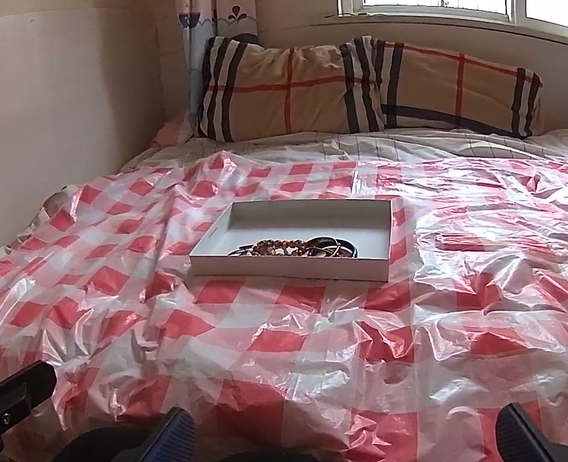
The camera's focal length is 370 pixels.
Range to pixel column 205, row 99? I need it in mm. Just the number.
1288
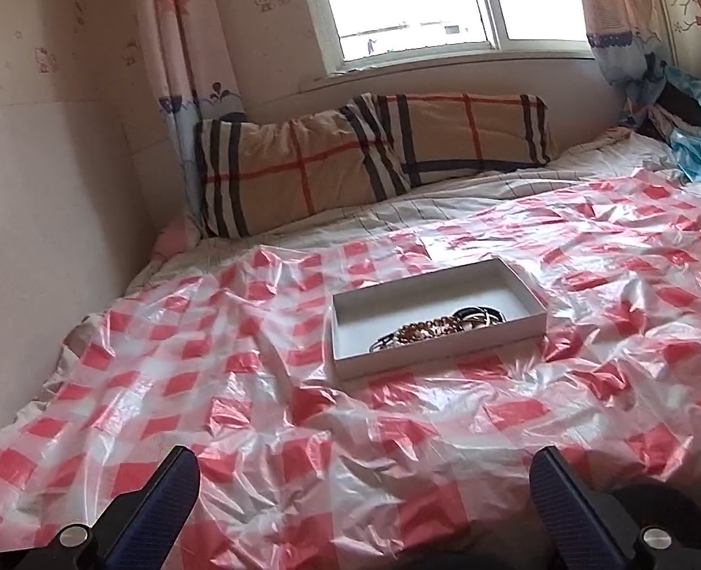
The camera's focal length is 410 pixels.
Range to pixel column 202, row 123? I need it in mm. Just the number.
1197
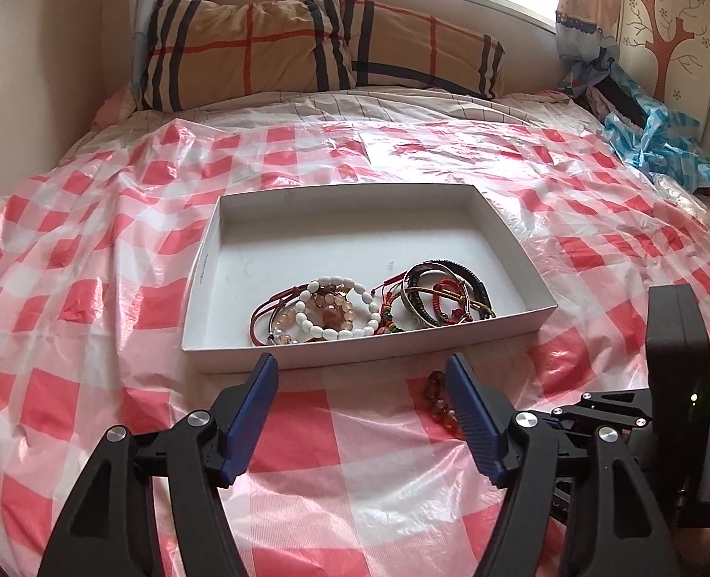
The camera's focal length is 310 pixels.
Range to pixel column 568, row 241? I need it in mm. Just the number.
298
